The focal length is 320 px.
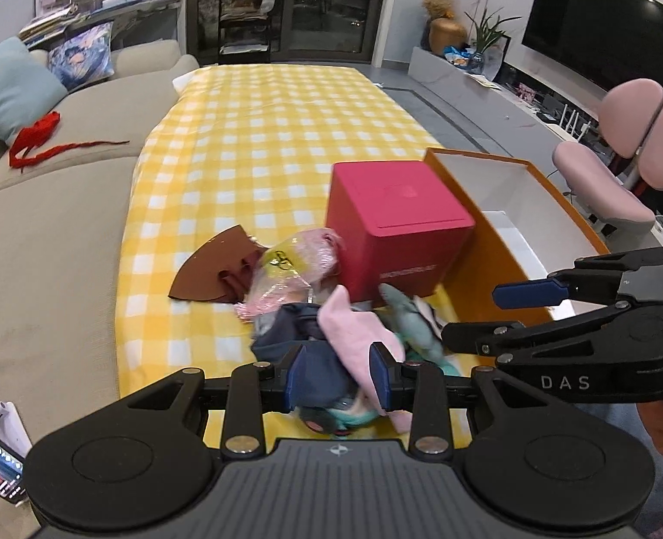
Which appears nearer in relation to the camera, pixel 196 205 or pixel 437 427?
pixel 437 427

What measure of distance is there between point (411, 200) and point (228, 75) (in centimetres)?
84.3

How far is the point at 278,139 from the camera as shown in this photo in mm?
570

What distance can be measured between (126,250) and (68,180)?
0.305 meters

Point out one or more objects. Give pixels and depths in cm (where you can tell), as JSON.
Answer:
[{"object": "red cube box", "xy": [397, 227], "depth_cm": 27.1}, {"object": "pink cloth", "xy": [349, 330], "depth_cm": 25.9}, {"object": "teal plush", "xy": [412, 327], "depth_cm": 28.4}, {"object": "pink chair", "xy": [617, 192]}, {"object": "clear bag", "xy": [293, 261]}, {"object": "yellow checked tablecloth", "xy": [271, 128], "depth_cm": 59.8}]

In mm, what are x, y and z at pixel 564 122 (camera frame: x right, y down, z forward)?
(1304, -835, 1328)

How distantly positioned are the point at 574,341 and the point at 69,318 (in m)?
0.458

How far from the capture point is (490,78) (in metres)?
1.771

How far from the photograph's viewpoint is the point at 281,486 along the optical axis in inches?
1.78

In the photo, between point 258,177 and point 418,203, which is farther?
point 258,177

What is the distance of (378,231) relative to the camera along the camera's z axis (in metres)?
0.265

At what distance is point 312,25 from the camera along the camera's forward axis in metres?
2.241

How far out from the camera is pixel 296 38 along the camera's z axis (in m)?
2.311

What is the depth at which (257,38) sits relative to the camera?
2134 mm

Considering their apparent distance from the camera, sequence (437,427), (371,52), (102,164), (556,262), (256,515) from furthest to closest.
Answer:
(371,52), (102,164), (556,262), (437,427), (256,515)

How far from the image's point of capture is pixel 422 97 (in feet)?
6.718

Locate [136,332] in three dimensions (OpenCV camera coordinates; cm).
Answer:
(-20.4, 6.5, 29.0)

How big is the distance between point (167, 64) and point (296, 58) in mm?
1741
